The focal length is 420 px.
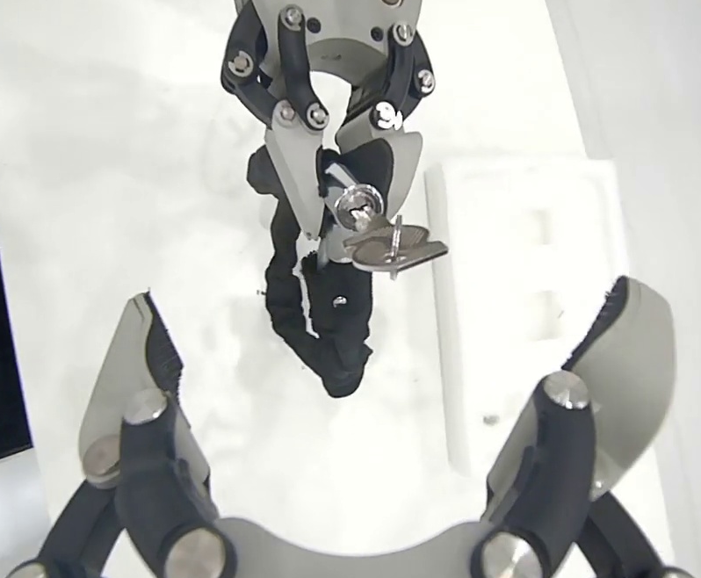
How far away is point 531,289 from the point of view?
420 mm

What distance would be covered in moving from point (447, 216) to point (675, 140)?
1384mm

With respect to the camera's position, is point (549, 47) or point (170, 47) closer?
point (170, 47)

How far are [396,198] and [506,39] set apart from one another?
409 mm

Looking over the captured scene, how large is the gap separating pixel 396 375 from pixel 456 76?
0.327m

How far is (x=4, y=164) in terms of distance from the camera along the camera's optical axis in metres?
0.355

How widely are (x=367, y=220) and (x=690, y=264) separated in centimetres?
153.4

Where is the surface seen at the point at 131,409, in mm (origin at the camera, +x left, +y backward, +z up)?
(45, -86, -24)

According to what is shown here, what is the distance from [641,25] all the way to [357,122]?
1.696 metres

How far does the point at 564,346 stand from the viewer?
1.402ft

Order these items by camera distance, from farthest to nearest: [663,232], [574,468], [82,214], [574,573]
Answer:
[663,232] > [574,573] > [82,214] > [574,468]

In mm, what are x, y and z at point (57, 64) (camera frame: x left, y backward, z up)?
(267, -368, 203)

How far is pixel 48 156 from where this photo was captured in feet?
1.190

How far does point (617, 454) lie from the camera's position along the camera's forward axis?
7.2cm

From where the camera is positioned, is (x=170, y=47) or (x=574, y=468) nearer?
(x=574, y=468)

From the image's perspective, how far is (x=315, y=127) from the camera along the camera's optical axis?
0.522 feet

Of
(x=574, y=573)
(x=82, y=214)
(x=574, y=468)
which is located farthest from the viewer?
(x=574, y=573)

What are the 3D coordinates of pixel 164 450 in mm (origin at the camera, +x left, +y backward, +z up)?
(34, -78, -29)

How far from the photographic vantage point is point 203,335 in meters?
0.382

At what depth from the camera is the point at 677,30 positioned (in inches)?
51.90

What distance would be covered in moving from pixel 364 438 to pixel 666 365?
36.1cm

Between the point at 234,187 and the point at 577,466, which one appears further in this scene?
the point at 234,187

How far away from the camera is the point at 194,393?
378 millimetres
